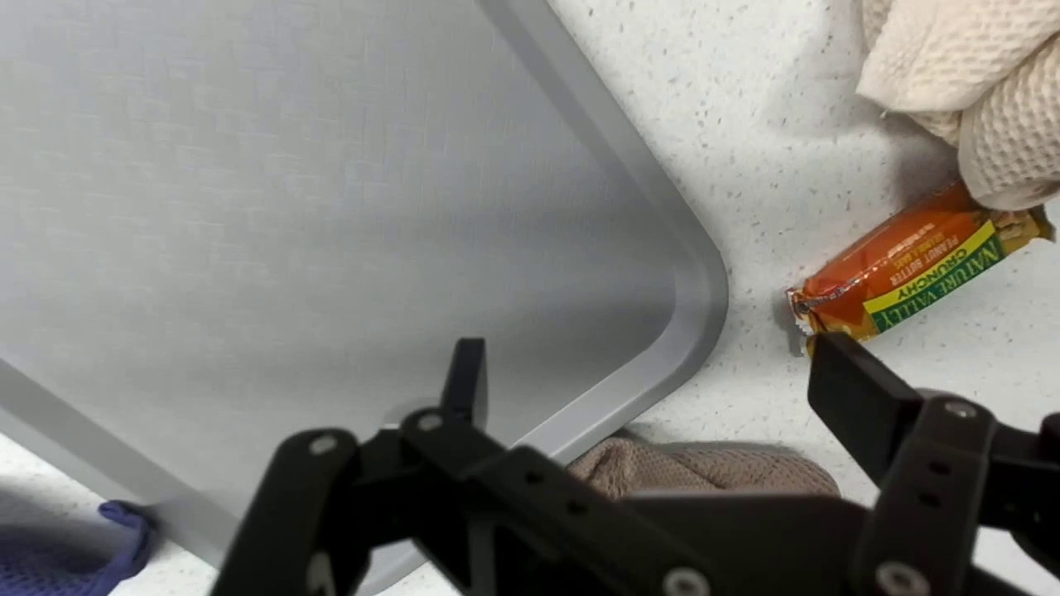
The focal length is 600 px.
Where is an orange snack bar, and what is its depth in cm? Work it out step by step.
Pixel: (911, 265)
Endpoints: (891, 217), (938, 300)
Size in pixels = sqrt((938 - 891)^2 + (300 - 217)^2) = 95 px
Actual size: about 4.5 cm
Distance from the camera = focal length * actual size / size in pixels = 600 * 4.5 / 95 = 28.4 cm
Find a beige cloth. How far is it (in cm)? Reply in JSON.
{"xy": [952, 50], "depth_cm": 20.2}
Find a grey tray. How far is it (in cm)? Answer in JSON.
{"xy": [331, 207], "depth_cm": 26.4}
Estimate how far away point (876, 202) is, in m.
0.29
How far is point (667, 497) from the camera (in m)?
0.09
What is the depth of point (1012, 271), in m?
0.32
